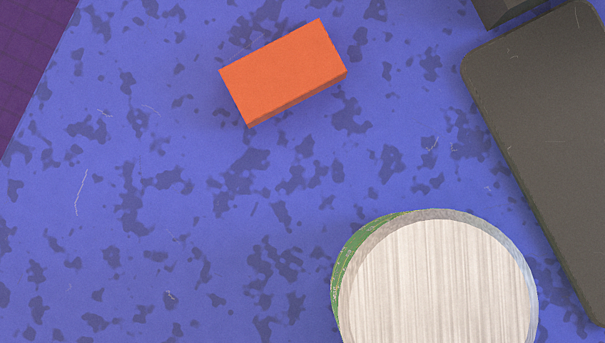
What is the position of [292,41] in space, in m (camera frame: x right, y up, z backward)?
(-0.004, 0.060, -0.453)

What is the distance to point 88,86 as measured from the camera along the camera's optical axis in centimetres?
47.5

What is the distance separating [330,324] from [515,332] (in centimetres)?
12.8

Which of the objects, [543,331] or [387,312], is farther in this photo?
[543,331]

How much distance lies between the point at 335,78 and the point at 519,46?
8.9 centimetres

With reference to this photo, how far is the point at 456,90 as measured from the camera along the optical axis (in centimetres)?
47.5

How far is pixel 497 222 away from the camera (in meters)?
0.472

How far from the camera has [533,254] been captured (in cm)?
47.1

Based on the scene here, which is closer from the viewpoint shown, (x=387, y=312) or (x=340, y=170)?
(x=387, y=312)

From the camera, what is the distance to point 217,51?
18.74 inches

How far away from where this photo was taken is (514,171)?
466 mm

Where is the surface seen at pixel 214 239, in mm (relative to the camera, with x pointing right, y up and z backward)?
(-42, -32, -471)

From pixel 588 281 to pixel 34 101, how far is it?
10.86 inches

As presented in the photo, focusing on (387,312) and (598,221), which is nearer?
(387,312)

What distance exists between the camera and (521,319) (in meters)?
0.360

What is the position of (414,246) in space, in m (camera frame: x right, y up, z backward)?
(0.041, -0.027, -0.361)

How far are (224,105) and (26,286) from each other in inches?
5.01

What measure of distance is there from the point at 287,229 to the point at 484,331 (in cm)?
13.7

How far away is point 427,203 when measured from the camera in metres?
0.472

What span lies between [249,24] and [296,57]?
0.038 m

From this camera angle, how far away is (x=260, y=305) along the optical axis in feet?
1.541
